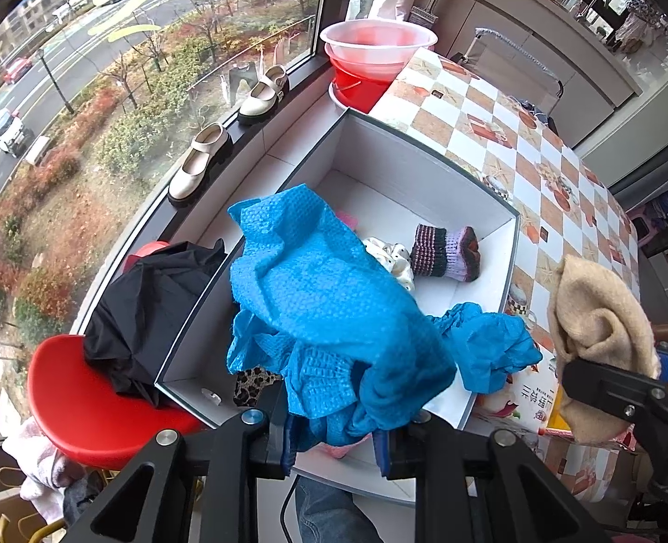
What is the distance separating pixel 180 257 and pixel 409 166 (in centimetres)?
40.3

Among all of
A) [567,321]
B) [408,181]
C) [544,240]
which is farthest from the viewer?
[544,240]

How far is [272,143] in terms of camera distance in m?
0.99

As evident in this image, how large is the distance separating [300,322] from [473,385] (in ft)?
0.56

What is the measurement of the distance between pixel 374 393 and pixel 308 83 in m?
1.18

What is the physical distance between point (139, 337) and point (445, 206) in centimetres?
47.6

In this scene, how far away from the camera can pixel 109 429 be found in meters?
0.27

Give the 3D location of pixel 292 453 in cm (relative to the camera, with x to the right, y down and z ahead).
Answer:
(-1.2, 5.4, 7.2)

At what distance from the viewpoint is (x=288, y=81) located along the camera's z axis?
2.718ft

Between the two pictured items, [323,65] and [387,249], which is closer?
[387,249]

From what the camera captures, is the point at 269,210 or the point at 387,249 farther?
the point at 387,249

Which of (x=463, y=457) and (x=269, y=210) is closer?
(x=463, y=457)

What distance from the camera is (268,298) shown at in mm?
68

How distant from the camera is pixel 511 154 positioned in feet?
1.39

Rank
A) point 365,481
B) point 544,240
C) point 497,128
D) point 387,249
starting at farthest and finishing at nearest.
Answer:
point 497,128, point 544,240, point 387,249, point 365,481

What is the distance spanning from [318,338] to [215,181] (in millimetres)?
822

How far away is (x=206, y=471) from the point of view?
59 millimetres

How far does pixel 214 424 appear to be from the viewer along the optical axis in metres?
0.15

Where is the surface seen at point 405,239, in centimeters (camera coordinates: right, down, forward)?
(8.2, -3.7, 32.1)

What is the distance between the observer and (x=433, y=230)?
0.944 ft

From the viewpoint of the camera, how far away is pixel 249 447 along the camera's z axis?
6.7 centimetres

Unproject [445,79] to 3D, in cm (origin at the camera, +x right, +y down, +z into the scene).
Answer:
(22.6, -39.8, 46.0)

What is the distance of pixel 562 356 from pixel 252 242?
13.0 cm
